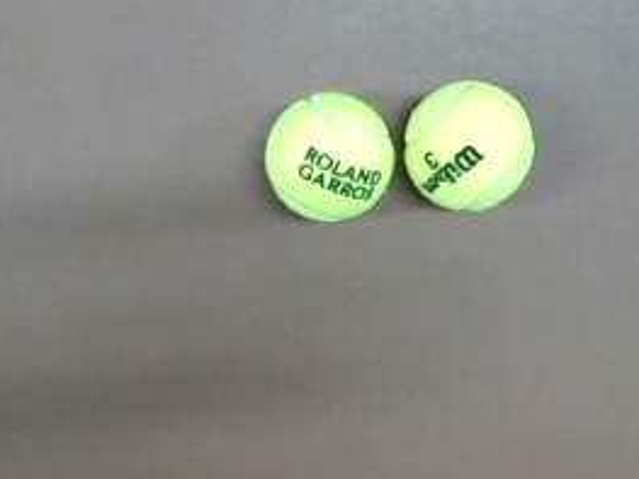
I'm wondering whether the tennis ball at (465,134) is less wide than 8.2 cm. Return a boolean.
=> true
